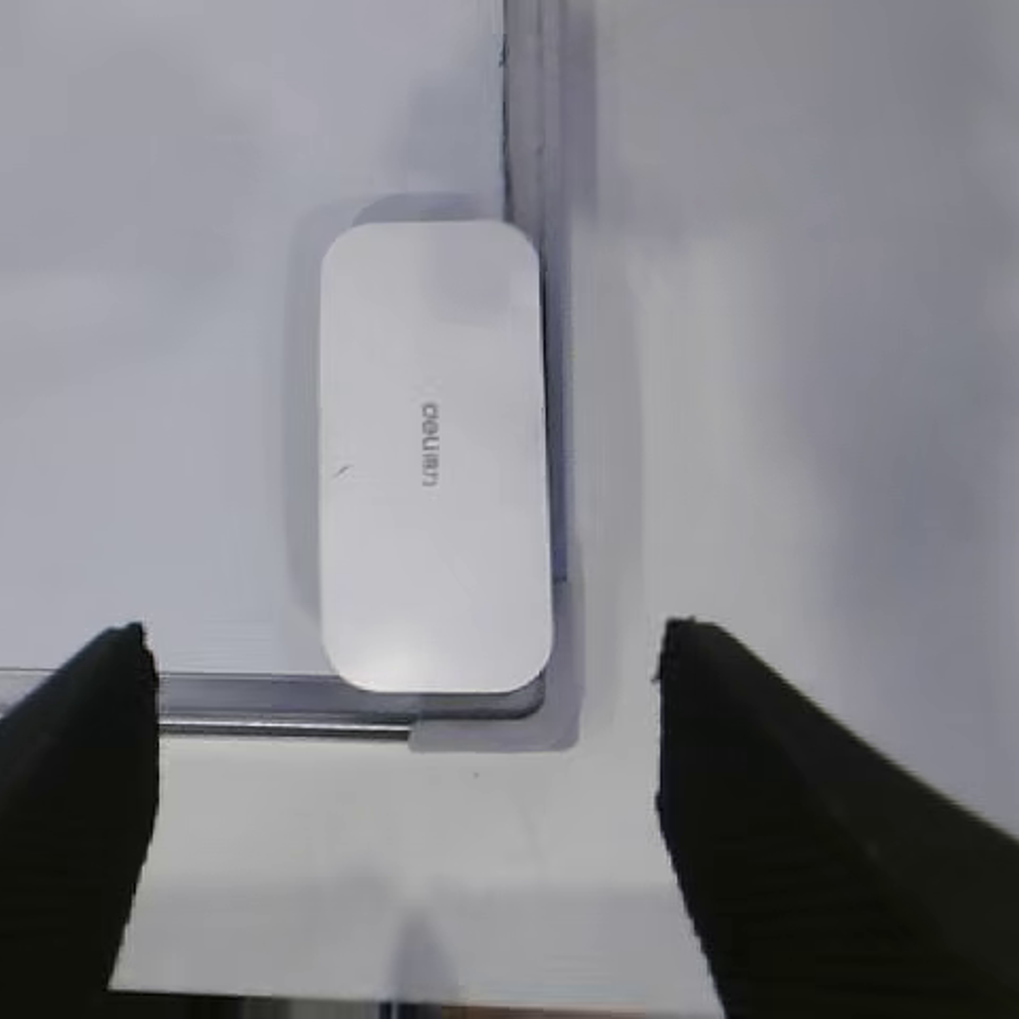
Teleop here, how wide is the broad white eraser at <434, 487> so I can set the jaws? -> Approx. 0.060 m.
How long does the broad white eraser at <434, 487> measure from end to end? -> Approx. 0.131 m.
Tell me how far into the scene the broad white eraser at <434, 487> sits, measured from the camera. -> Approx. 0.276 m.
